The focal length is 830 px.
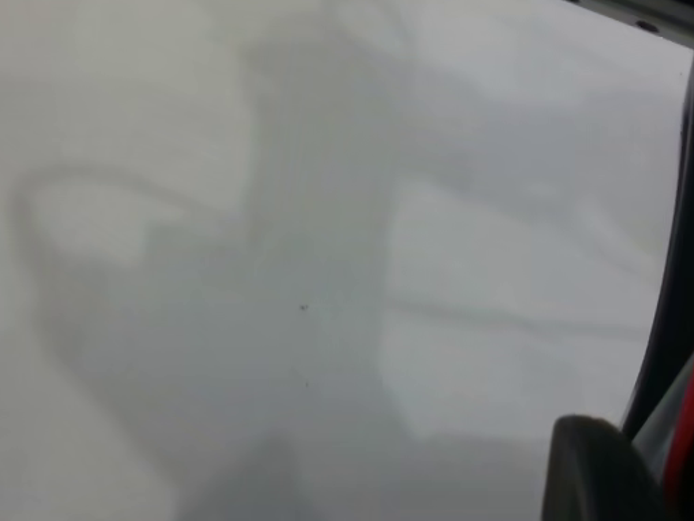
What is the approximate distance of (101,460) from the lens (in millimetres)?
238

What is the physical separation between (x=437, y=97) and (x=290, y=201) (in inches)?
3.70

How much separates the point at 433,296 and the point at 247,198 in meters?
0.078

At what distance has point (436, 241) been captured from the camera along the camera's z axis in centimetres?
32.4

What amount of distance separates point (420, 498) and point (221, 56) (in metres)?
0.175

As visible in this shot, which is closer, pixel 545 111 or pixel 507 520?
pixel 507 520

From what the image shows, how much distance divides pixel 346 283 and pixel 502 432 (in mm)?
78

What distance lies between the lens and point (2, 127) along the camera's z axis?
0.261m

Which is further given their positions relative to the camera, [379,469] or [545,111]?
[545,111]

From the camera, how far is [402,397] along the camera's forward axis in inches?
11.40

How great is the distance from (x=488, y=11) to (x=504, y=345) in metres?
0.168

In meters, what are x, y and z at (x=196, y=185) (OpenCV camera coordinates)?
(-0.052, -0.026, 0.286)

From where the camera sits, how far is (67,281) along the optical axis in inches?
9.93

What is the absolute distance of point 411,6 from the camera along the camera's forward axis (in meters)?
0.375

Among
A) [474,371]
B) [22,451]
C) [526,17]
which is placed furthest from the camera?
[526,17]

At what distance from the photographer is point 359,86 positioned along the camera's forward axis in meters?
0.340

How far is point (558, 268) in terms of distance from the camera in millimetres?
345

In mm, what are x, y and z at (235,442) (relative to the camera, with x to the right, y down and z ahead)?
(-35, 57, 258)

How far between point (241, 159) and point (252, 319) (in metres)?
0.061

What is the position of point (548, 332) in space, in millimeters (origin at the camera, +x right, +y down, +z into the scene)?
(78, 28, 328)

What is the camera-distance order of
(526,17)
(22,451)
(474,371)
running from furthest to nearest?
(526,17)
(474,371)
(22,451)

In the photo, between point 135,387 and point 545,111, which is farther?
point 545,111

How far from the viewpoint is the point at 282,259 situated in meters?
0.290
